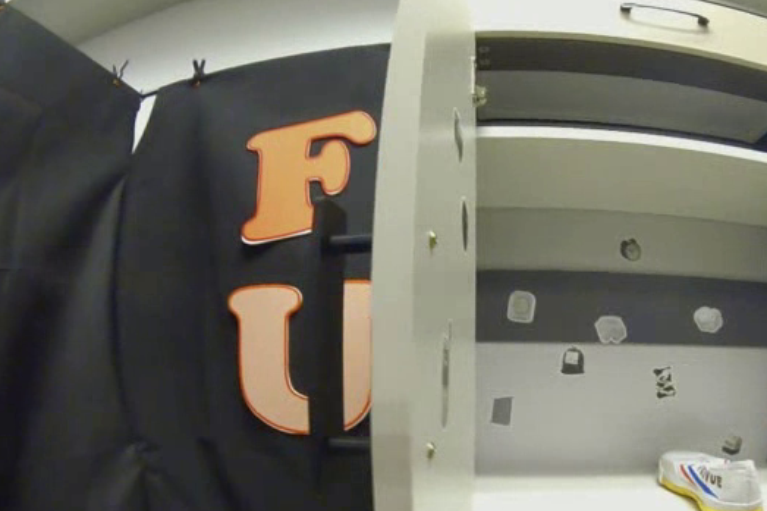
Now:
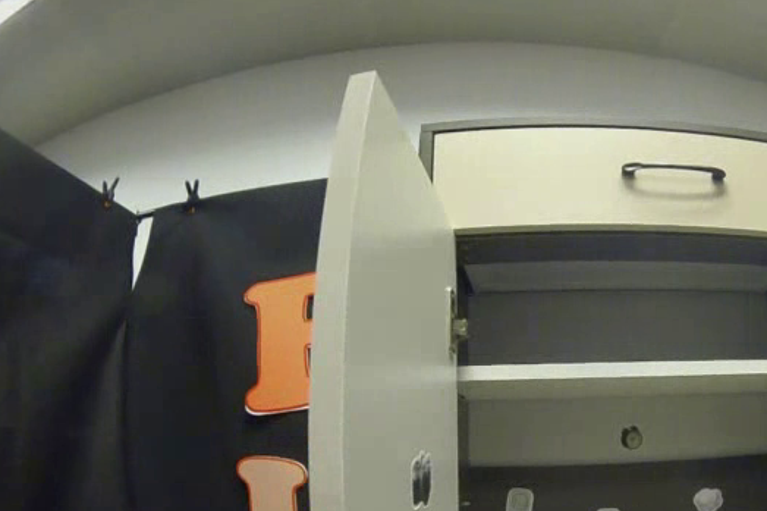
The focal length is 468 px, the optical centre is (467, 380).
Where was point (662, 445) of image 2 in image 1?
[661, 261]
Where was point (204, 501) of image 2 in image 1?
[193, 344]
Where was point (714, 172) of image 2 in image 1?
[700, 18]
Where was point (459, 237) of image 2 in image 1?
[479, 38]
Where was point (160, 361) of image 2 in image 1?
[158, 210]
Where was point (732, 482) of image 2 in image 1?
[731, 304]
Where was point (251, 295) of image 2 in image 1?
[254, 143]
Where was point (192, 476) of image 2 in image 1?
[183, 319]
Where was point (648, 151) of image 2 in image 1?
out of view
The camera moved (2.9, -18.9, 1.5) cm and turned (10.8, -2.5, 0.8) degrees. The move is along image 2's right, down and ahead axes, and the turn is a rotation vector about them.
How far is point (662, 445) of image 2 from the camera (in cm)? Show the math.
In image 1: (661, 261)
Lens distortion: too large to triangulate
Estimated depth ≈ 65.6 cm
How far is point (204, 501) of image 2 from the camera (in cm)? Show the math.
In image 1: (193, 344)
Lens distortion: too large to triangulate
Estimated depth ≈ 78.7 cm
